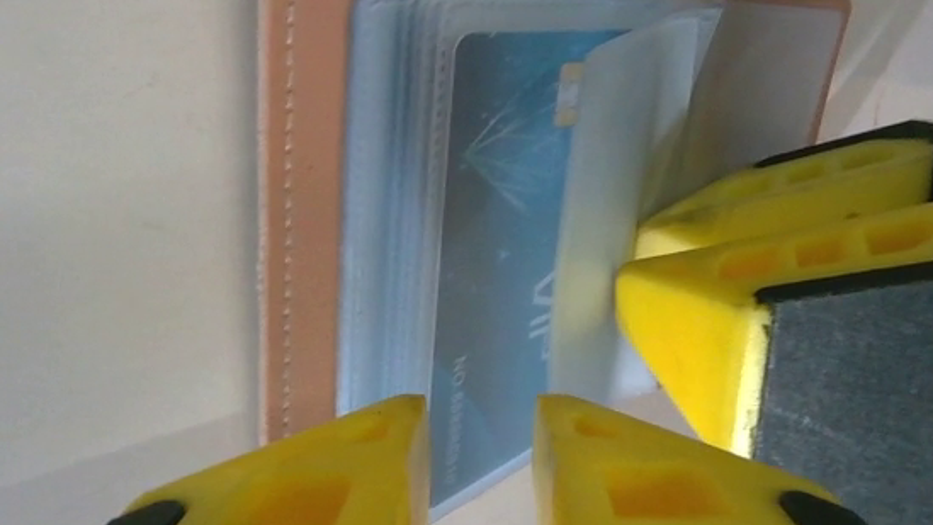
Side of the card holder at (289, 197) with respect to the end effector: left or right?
Left, no doubt.
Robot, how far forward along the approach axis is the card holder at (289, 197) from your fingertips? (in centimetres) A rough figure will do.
Still 2 centimetres.
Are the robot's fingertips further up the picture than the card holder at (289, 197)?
No.
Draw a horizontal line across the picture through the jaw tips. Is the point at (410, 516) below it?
Yes.
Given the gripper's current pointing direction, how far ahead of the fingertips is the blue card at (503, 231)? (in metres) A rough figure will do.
Around 0.03 metres to go.
